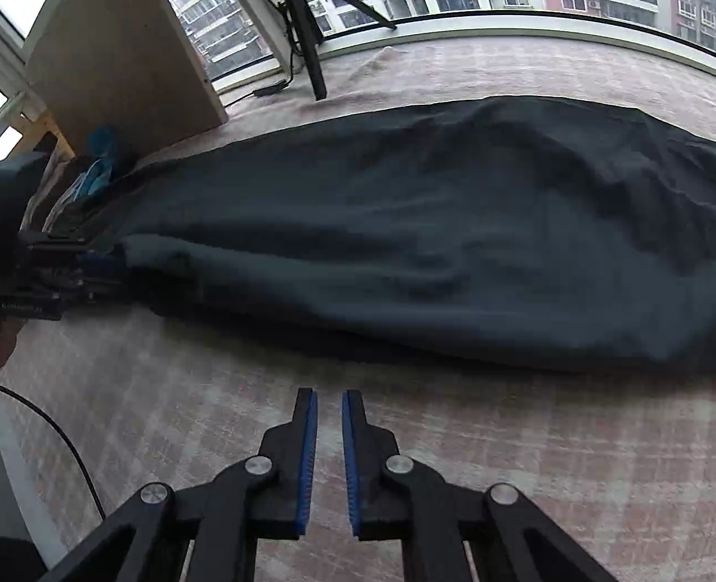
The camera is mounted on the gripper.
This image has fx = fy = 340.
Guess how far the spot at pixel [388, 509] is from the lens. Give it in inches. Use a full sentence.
The spot at pixel [388, 509] appears at a camera distance of 2.6 inches.
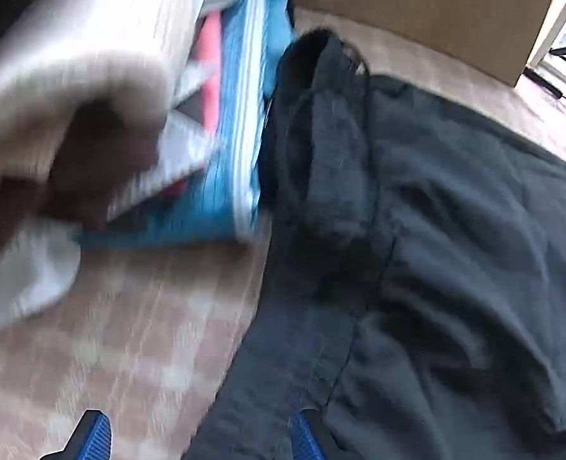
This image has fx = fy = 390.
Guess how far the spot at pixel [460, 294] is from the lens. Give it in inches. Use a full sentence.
The spot at pixel [460, 294] appears at a camera distance of 7.1 inches.
